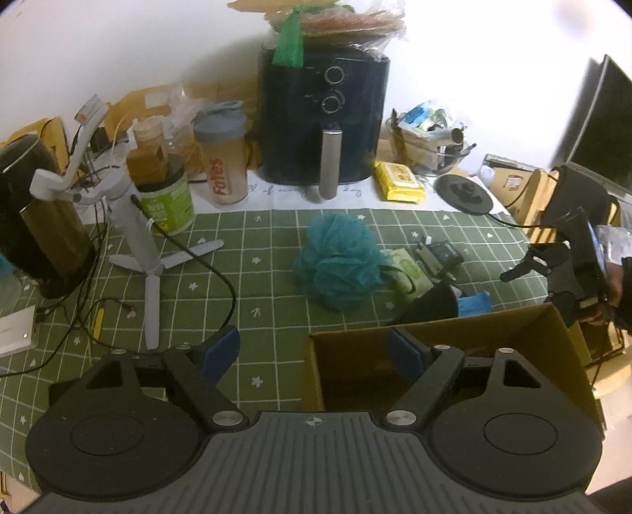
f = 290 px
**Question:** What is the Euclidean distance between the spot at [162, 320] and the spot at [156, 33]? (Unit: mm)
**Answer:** 797mm

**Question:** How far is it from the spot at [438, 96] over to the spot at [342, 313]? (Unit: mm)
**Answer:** 787mm

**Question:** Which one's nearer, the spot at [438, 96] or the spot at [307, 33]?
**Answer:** the spot at [307, 33]

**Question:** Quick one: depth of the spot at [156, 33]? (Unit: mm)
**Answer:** 553mm

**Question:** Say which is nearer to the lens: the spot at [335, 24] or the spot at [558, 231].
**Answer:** the spot at [335, 24]

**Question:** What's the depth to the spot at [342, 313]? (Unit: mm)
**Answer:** 407mm

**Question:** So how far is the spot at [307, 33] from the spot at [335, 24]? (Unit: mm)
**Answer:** 44mm

